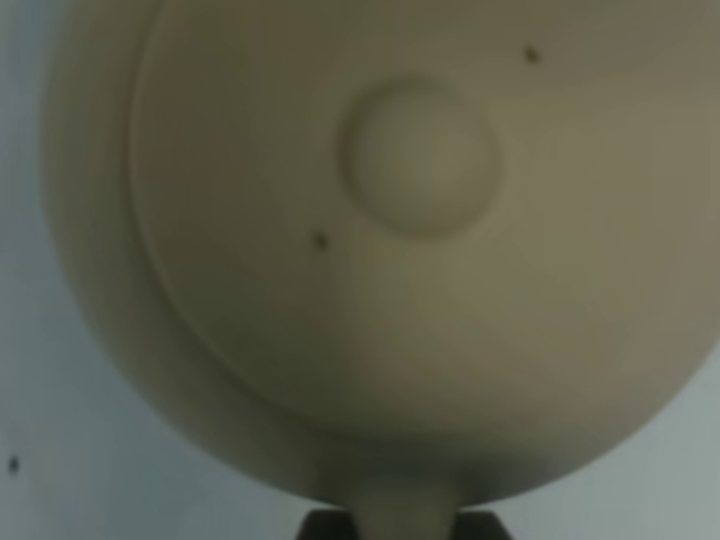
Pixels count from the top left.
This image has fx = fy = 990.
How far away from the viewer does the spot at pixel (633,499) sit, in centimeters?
23.5 centimeters

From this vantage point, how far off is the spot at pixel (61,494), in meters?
0.234 meters

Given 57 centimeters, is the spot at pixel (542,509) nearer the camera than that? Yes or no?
yes

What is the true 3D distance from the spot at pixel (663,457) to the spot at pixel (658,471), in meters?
0.004 meters

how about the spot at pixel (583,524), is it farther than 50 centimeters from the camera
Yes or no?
no

